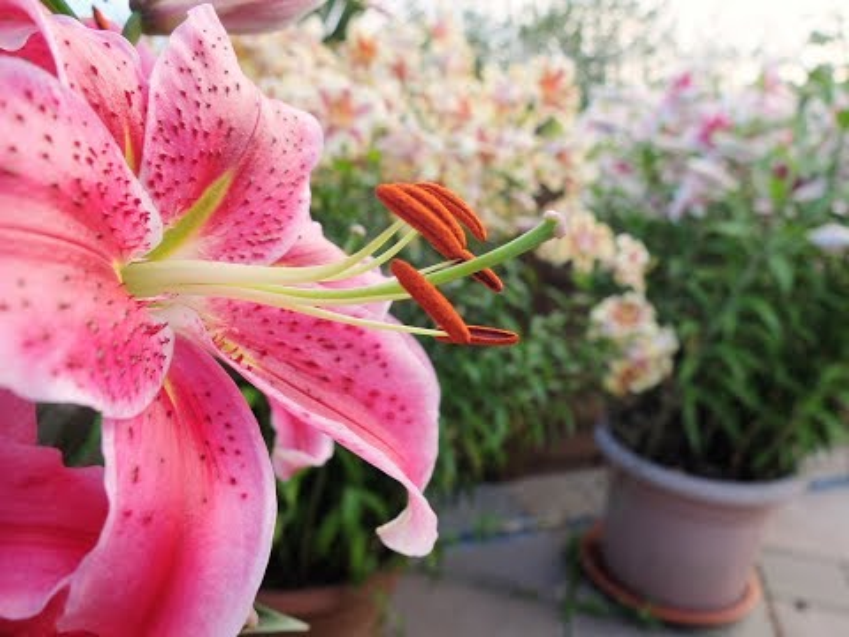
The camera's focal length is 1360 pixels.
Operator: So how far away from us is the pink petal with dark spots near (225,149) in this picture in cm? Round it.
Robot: 33
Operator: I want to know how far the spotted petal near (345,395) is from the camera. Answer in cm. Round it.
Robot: 33
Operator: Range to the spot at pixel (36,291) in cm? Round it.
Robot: 28
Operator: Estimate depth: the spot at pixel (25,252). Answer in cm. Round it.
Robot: 28
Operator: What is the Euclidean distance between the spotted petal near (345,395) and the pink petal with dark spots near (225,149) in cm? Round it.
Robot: 7
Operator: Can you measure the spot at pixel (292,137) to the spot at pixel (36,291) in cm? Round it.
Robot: 8
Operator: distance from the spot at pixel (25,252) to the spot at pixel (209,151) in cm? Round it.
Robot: 6
